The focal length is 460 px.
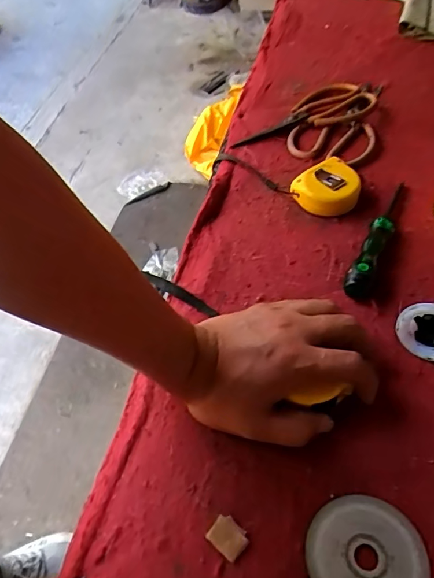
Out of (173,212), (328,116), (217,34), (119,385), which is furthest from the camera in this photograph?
(217,34)

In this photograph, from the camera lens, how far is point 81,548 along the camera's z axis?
328 millimetres

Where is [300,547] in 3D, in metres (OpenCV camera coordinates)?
(0.057, 0.179, 0.321)

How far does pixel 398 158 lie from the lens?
0.585m

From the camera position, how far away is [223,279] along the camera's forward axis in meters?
0.474

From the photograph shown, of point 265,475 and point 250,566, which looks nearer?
point 250,566

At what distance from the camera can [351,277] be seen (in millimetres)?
434

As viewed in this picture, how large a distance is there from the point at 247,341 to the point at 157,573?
0.565 feet

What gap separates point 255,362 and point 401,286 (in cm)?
19.6

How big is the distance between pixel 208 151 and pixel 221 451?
5.366 ft

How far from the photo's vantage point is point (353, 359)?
350 mm

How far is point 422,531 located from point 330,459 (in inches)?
2.95

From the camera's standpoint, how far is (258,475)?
35.0 centimetres

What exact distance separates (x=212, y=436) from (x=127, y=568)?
0.108m

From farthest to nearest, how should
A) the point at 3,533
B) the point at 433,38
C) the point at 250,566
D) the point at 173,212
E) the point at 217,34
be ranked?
1. the point at 217,34
2. the point at 173,212
3. the point at 3,533
4. the point at 433,38
5. the point at 250,566

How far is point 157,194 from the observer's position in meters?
1.790

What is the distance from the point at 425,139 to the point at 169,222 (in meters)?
1.253

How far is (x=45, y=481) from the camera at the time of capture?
118.4 cm

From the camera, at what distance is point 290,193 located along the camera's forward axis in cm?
53.6

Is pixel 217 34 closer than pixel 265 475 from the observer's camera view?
No

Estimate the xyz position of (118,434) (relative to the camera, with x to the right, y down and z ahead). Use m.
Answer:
(-0.081, 0.120, 0.380)

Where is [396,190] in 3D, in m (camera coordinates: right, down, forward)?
(0.209, -0.115, 0.542)

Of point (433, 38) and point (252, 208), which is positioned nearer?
point (252, 208)
